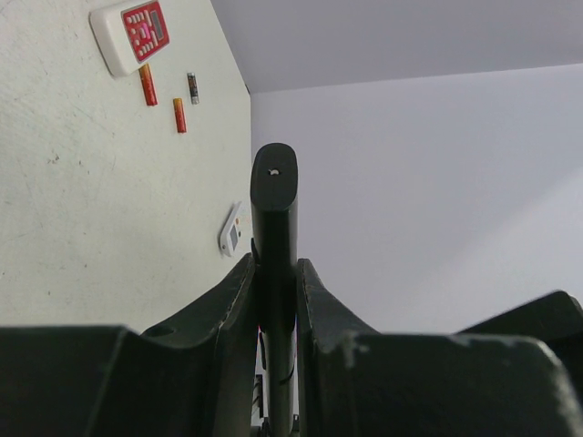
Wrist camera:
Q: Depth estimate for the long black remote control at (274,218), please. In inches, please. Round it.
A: 4 inches
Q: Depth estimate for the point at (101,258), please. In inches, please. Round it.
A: 12 inches
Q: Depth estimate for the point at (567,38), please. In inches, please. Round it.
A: 32 inches
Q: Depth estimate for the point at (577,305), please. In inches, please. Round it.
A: 7 inches
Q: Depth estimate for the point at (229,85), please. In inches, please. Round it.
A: 29 inches
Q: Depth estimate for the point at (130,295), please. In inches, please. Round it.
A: 13 inches
